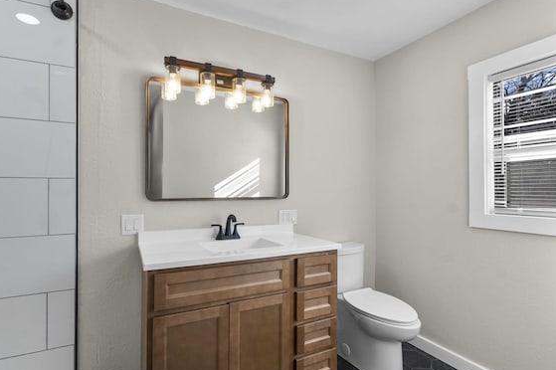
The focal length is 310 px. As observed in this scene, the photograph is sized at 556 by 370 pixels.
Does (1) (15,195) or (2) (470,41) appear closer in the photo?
(1) (15,195)

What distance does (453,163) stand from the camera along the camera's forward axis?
2.25 m

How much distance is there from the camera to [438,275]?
2338 millimetres

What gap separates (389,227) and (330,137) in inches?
37.1

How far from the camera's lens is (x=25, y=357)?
157 cm

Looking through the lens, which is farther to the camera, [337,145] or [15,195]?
[337,145]

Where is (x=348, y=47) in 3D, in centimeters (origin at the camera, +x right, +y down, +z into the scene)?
(59, -115, 263)

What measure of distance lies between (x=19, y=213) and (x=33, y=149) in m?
0.34

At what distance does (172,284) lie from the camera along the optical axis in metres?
1.46

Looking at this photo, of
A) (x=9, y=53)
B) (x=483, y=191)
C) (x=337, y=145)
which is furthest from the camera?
(x=337, y=145)

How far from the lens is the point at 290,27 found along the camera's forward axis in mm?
2303

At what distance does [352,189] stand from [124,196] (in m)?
1.83

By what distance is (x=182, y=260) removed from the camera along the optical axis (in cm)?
148

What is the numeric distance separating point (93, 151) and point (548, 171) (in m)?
2.61

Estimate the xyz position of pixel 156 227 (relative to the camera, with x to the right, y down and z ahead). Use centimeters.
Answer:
(-77, 27, 192)

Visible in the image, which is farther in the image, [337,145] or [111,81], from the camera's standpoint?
[337,145]

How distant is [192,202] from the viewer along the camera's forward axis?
6.71 feet

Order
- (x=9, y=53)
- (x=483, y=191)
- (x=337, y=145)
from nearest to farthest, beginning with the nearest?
(x=9, y=53) < (x=483, y=191) < (x=337, y=145)

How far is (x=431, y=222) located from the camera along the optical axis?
240 cm

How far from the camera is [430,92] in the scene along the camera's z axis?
2412 mm

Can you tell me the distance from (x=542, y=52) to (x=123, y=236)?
8.62 ft

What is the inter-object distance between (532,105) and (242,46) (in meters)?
1.87

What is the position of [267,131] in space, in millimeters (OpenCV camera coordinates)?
(-86, -398, 2320)
